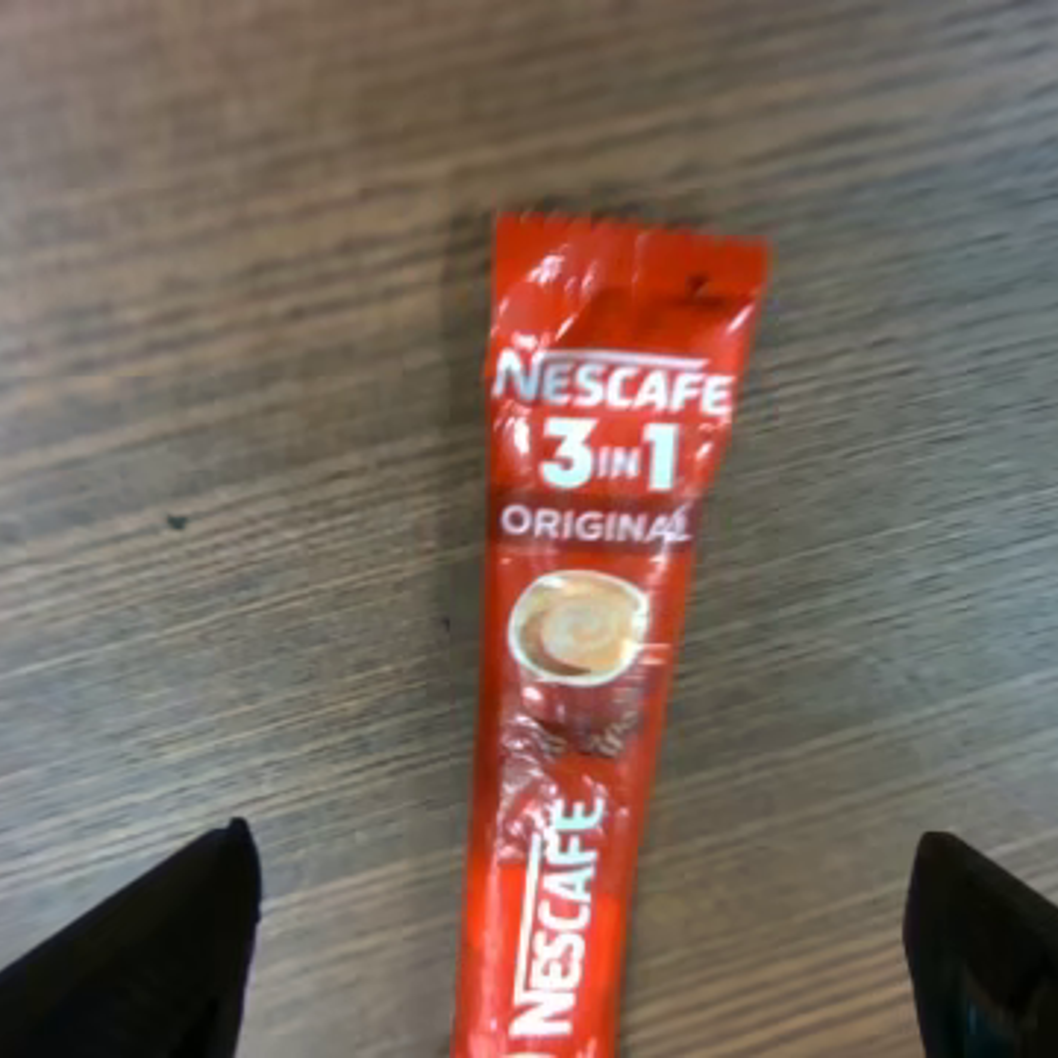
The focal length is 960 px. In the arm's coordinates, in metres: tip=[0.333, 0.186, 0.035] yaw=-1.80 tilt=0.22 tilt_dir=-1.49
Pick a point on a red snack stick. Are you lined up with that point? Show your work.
Red snack stick: pixel (627, 304)
Spot straight below the gripper: (525, 691)
Offset right in the image ≈ 0.014 m
Offset up in the image ≈ 0.050 m
Image right, in the arm's axes = (cos(yaw), sin(yaw)) = (cos(-1.80), sin(-1.80)) = (-0.227, -0.974)
Image up, in the arm's axes = (-sin(yaw), cos(yaw)) = (0.974, -0.227)
Move = offset right × image right + offset up × image up = 0.014 × (-0.227, -0.974) + 0.050 × (0.974, -0.227) = (0.046, -0.025) m
Target = tip + move = (0.333, 0.186) + (0.046, -0.025) = (0.379, 0.161) m
Length of the move = √(0.046² + (-0.025)²) = 0.052 m
Lined up (within 0.02 m)? 0.052 ≥ 0.02, so no
